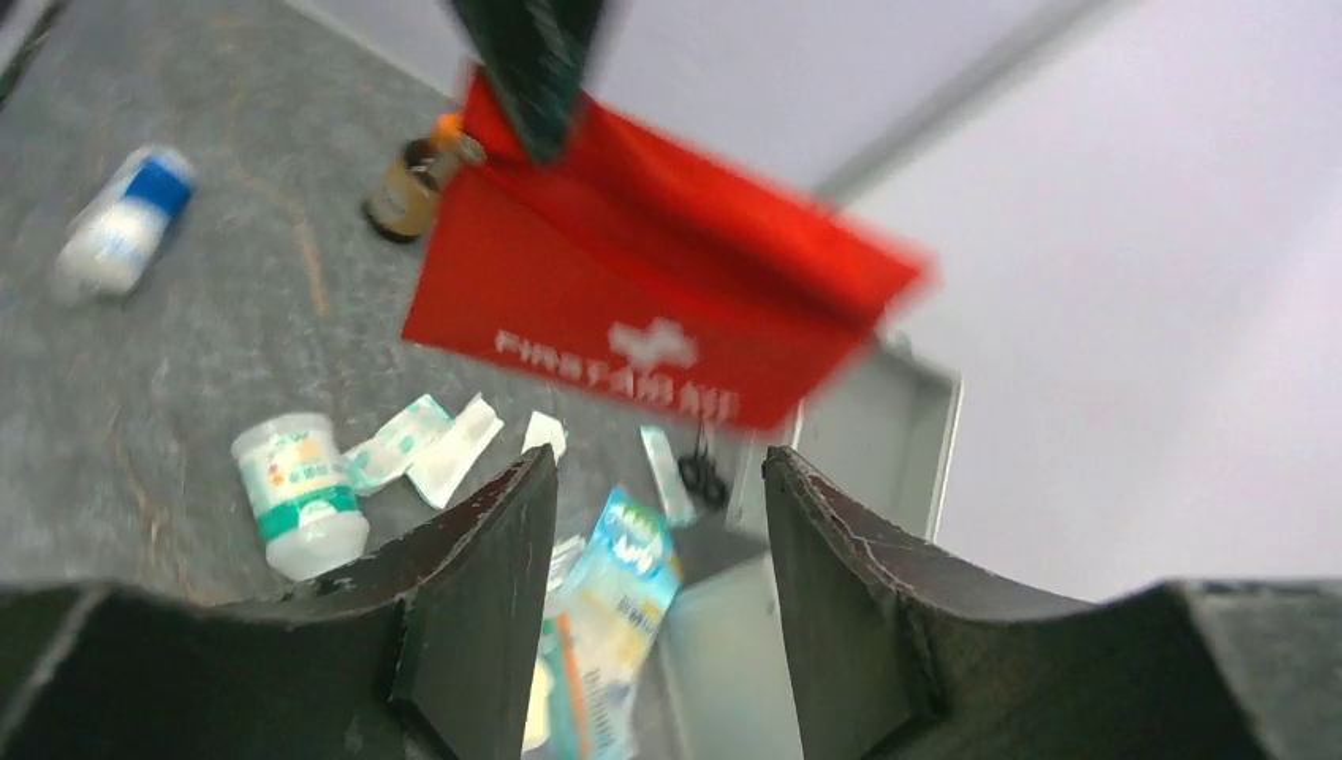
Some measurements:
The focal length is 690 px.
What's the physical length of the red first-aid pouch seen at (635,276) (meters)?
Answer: about 0.173 m
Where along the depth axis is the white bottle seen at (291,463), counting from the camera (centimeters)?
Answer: about 32.1 cm
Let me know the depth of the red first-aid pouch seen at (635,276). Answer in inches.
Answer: about 10.4 in
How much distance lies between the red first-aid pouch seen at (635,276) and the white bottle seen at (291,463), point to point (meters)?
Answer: about 0.191 m
